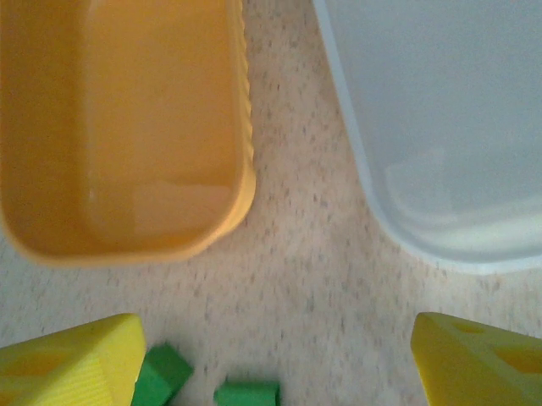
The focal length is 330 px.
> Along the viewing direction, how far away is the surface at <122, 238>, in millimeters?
Close to 250 millimeters.
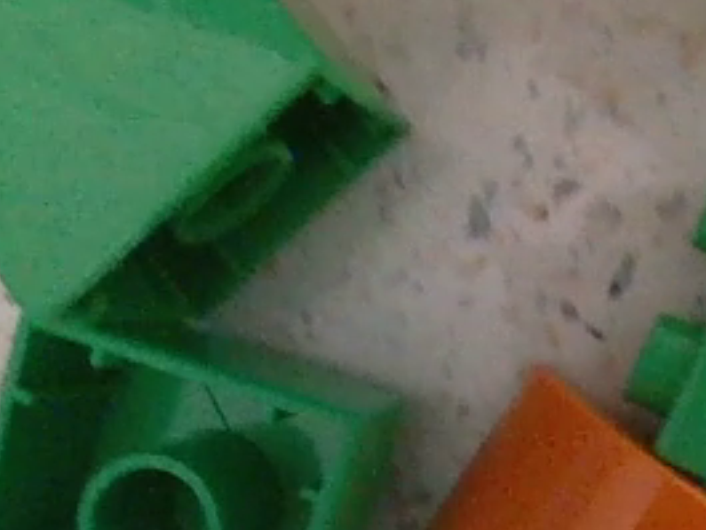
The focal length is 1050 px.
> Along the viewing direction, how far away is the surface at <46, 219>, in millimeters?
Close to 88 millimeters.
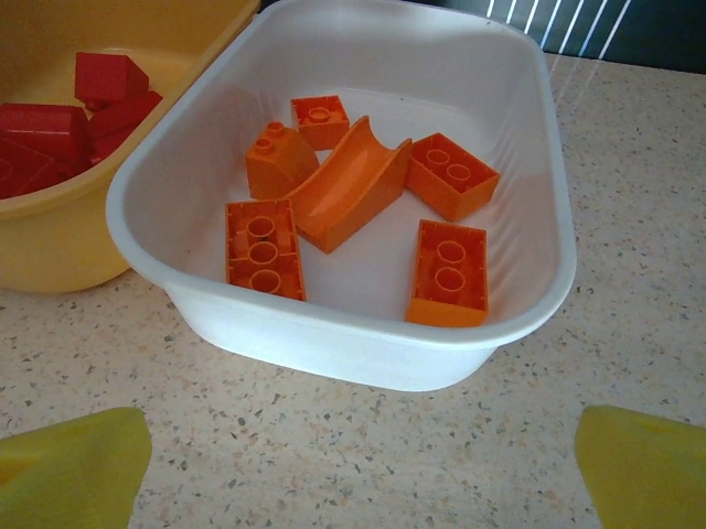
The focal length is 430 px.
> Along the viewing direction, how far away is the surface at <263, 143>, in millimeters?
Close to 227 millimeters.
